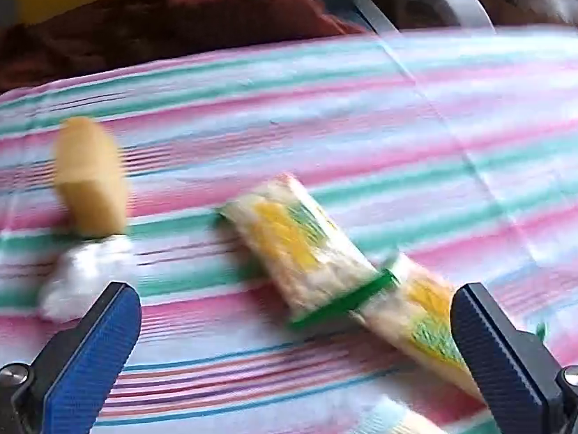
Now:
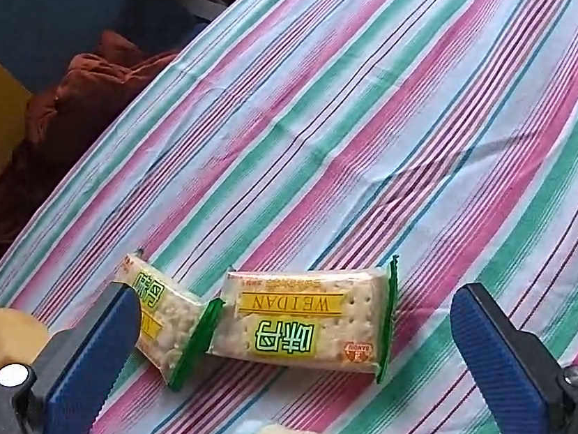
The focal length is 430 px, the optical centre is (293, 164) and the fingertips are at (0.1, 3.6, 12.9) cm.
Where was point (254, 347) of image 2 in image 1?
[409, 333]
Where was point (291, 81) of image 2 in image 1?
[489, 135]
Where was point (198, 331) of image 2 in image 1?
[357, 289]
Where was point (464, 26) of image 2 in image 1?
out of view
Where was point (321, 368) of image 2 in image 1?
[449, 379]
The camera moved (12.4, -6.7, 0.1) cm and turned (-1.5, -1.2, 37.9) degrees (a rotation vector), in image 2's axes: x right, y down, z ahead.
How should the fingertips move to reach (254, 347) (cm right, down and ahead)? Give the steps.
Same point in image 1: (409, 333)
Lens distortion: too large to triangulate
Estimated depth ≈ 20.4 cm
Right of the camera ≈ -2.0 cm
Down from the camera ≈ 9.3 cm
Offset = (right, down, depth) - fingertips = (-2.0, 9.3, 20.4) - (0.1, 3.6, 12.9) = (-2.1, 5.7, 7.5) cm
Between the fingers? no
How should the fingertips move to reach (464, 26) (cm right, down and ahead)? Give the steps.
Same point in image 1: out of view, so can't triangulate
Estimated depth ≈ 28.6 cm
Right of the camera ≈ 12.6 cm
Down from the camera ≈ -10.2 cm
Offset = (right, down, depth) - fingertips = (12.6, -10.2, 28.6) - (0.1, 3.6, 12.9) = (12.5, -13.8, 15.7) cm
Between the fingers? no
